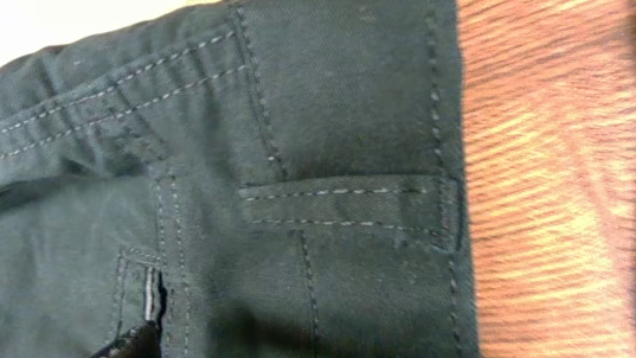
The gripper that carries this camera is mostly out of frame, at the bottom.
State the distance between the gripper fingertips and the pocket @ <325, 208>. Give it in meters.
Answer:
0.039 meters from the fingertips.
